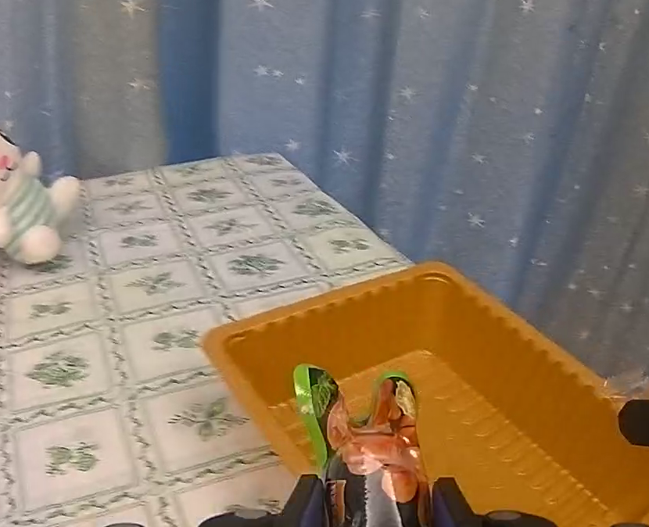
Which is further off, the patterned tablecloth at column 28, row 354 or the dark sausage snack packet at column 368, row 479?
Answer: the patterned tablecloth
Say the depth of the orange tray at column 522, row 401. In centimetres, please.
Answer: 40.3 cm
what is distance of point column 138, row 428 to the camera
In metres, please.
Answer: 0.383 m
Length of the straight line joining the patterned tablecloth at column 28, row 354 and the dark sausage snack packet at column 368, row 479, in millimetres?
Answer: 393 mm
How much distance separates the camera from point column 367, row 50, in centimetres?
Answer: 85.9 cm
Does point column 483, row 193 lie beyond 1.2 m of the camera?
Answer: no
